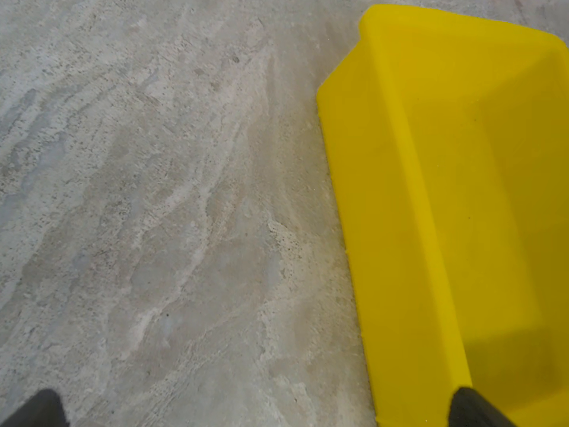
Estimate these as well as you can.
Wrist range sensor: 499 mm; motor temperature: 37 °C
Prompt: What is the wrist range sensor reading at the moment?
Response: The wrist range sensor reads 499 mm.

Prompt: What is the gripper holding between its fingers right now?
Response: Nothing

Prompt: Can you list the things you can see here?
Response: I can see an empty yellow bin, a mottled grey-beige stone-like surface, and two dark gripper tips at the bottom edge.

Prompt: How far is the yellow bin at (387, 197) to the spot at (250, 253)?
Response: Measured point to point, the yellow bin at (387, 197) and the spot at (250, 253) are 8.1 centimeters apart.

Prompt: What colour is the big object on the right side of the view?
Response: Bright yellow

